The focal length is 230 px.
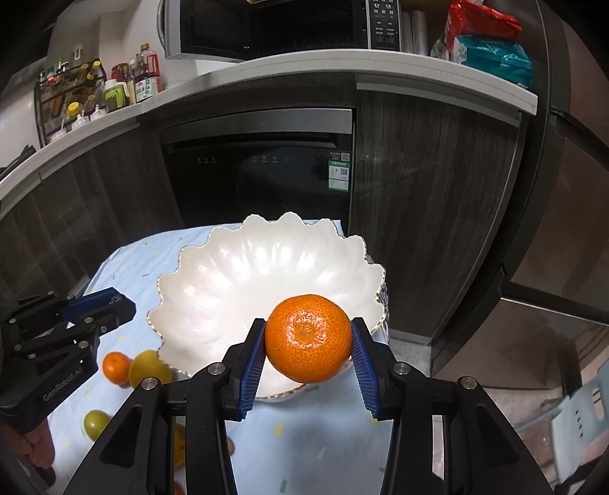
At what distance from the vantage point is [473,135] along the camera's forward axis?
294 millimetres

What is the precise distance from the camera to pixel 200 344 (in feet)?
0.839

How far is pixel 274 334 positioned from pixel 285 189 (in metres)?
0.479

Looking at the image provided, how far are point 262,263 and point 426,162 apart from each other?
1.139 feet

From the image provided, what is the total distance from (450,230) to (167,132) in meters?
0.794

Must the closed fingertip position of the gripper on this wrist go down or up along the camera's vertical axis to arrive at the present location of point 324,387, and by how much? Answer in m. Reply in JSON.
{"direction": "down", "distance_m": 0.098}

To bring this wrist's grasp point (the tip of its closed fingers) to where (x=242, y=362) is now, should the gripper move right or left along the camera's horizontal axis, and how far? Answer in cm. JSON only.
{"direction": "left", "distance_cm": 2.5}

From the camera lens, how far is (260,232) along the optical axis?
1.213ft

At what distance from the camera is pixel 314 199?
1.714 feet

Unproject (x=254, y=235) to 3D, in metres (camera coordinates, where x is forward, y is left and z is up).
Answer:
(0.368, 0.085, 0.043)

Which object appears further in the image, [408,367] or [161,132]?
[161,132]

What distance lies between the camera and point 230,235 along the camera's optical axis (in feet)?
1.174

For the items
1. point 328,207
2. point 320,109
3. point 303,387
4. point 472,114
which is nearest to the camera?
point 303,387

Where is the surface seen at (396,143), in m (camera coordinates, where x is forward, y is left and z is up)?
(0.371, -0.163, 0.218)

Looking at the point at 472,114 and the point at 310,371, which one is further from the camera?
the point at 472,114

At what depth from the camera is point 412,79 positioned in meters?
0.277

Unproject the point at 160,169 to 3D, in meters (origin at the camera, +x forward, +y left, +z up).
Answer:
(0.626, 0.493, 0.308)

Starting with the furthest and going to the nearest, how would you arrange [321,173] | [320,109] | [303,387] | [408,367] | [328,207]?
1. [328,207]
2. [321,173]
3. [320,109]
4. [303,387]
5. [408,367]

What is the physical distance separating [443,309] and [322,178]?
0.482m

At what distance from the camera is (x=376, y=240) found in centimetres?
52.9

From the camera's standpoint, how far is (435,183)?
1.270 feet

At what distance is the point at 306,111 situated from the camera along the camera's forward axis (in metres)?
0.388

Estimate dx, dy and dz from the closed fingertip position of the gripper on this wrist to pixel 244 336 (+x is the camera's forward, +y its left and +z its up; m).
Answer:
(0.147, 0.080, -0.056)

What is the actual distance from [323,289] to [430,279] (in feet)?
1.170

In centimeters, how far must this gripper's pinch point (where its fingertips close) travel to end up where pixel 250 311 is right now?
19.5

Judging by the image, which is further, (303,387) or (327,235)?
(327,235)

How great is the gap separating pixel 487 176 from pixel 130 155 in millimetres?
917
